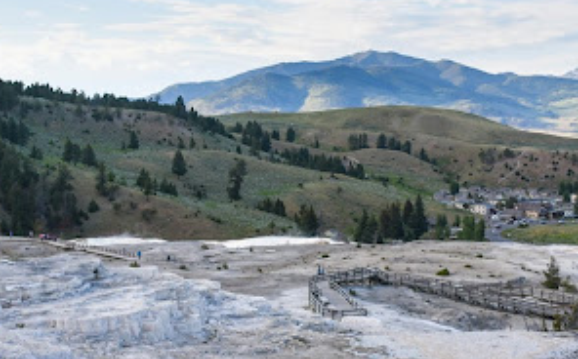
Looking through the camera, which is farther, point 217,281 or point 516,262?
point 516,262

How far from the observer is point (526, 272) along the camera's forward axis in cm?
5908

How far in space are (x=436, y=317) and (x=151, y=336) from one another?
15.2 metres

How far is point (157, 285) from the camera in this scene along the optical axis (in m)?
40.1

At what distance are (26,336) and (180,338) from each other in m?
5.44

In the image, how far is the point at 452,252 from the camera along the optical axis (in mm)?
67154

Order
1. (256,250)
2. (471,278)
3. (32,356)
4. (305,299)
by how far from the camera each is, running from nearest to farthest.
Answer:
1. (32,356)
2. (305,299)
3. (471,278)
4. (256,250)

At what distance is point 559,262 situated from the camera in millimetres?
66115

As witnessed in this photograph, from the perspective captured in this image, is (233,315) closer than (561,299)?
Yes

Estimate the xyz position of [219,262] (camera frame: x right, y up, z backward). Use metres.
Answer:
(-4.71, -5.71, -61.22)

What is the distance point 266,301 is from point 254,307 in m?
2.10

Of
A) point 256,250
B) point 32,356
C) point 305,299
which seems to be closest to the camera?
point 32,356

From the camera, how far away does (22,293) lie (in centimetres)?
3870

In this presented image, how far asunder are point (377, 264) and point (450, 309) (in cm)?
1480

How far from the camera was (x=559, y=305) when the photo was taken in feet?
139

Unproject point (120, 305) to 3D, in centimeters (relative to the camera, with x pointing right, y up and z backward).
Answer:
(-667, -502, -3559)

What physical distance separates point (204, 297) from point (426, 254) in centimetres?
2895

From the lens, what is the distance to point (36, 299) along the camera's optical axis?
38213mm

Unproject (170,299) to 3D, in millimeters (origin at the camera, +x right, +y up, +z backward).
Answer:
(-4906, -5033, -37356)

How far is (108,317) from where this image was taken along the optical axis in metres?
33.0

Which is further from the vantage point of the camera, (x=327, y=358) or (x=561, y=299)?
(x=561, y=299)

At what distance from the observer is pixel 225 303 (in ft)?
130

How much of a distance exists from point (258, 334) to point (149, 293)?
6.28m
